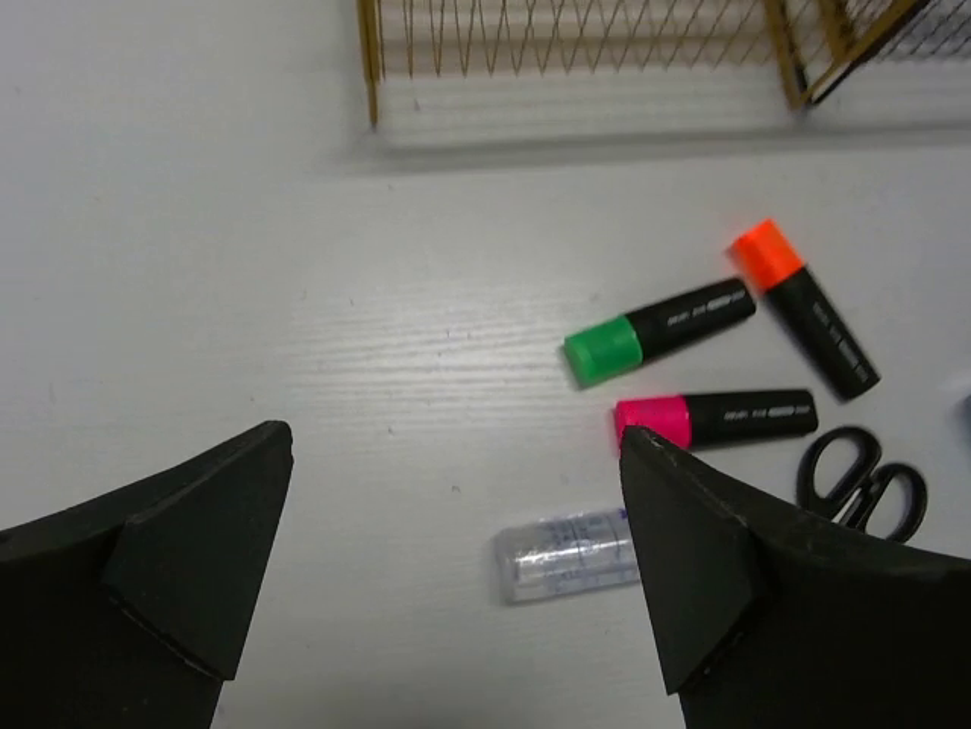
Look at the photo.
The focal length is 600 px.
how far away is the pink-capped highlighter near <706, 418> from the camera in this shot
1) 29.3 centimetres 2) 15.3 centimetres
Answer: 1
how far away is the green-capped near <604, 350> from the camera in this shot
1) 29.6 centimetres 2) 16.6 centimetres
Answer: 1
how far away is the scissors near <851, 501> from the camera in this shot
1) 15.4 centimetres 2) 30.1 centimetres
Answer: 2
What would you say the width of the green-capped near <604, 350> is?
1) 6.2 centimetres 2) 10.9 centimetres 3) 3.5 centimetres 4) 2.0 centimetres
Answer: 3
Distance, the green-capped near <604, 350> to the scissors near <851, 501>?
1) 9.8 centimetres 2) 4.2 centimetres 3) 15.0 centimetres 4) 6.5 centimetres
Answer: 3
